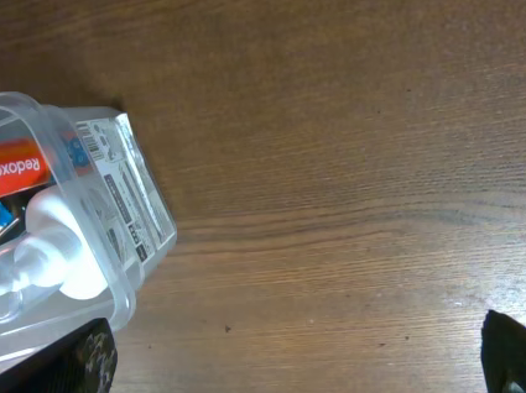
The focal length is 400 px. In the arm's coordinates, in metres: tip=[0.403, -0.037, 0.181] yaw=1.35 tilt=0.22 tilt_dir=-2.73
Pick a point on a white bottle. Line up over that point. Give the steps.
White bottle: pixel (42, 263)
Where the gripper would land: (320, 176)
Error right in the image ≈ -0.121 m
Error up in the image ≈ -0.020 m
Image right, in the arm's axes = (cos(yaw), sin(yaw)) = (cos(1.35), sin(1.35)) = (0.219, 0.976)
Image up, in the arm's axes = (-sin(yaw), cos(yaw)) = (-0.976, 0.219)
Move = error right × image right + error up × image up = -0.121 × (0.219, 0.976) + (-0.020) × (-0.976, 0.219) = (-0.007, -0.122) m
New position = tip + move = (0.403, -0.037) + (-0.007, -0.122) = (0.396, -0.159) m
Length of the move = √((-0.007)² + (-0.122)²) = 0.122 m
Lined up before moving (within 0.02 m)? 0.122 ≥ 0.02, so no
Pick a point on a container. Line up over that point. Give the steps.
Container: pixel (119, 197)
Where the gripper would land: (320, 176)
Error right in the image ≈ -0.116 m
Error up in the image ≈ -0.004 m
Image right, in the arm's axes = (cos(yaw), sin(yaw)) = (cos(1.35), sin(1.35)) = (0.219, 0.976)
Image up, in the arm's axes = (-sin(yaw), cos(yaw)) = (-0.976, 0.219)
Move = error right × image right + error up × image up = -0.116 × (0.219, 0.976) + (-0.004) × (-0.976, 0.219) = (-0.022, -0.114) m
New position = tip + move = (0.403, -0.037) + (-0.022, -0.114) = (0.381, -0.151) m
Length of the move = √((-0.022)² + (-0.114)²) = 0.116 m
Lined up before moving (within 0.02 m)? 0.116 ≥ 0.02, so no
